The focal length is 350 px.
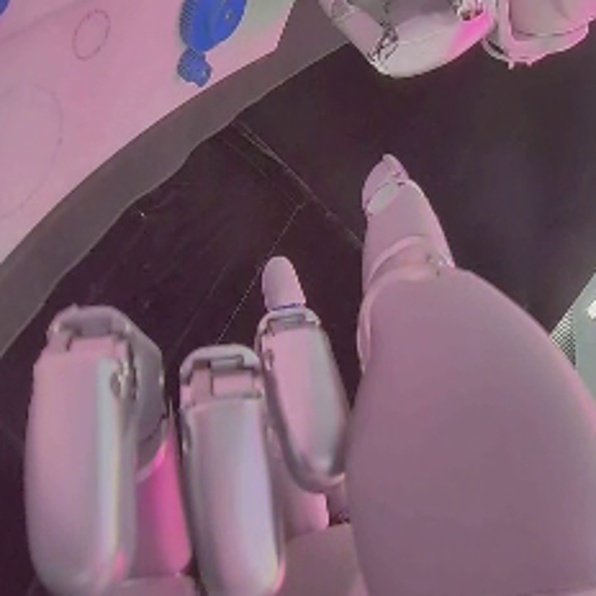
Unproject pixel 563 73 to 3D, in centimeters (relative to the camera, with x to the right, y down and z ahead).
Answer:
(64.2, -48.0, 64.0)

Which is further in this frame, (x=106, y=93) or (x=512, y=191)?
(x=512, y=191)

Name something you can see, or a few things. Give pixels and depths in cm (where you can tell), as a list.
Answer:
- knob (211, 1): 21.1 cm
- dark worktop (116, 253)

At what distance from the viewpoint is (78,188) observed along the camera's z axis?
0.231 metres

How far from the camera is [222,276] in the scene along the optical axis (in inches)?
33.04

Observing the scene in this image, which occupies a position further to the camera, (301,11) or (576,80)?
(576,80)

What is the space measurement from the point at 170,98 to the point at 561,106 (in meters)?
0.920

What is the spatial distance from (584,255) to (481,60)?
0.616 m

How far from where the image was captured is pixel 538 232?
863mm

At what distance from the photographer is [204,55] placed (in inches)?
9.96

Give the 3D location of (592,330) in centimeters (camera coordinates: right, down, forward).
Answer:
(187.2, 15.6, 169.9)

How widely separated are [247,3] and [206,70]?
0.240ft

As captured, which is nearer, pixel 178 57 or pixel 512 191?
pixel 178 57

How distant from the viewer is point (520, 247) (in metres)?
0.903

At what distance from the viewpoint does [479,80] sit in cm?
72.3

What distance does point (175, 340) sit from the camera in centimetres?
75.0

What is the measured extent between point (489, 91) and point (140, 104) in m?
0.818

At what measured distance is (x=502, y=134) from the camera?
768mm
